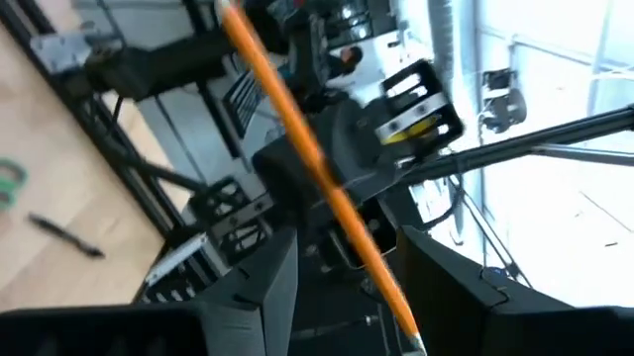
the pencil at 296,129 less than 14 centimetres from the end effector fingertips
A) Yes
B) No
A
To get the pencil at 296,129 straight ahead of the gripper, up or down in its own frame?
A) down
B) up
B
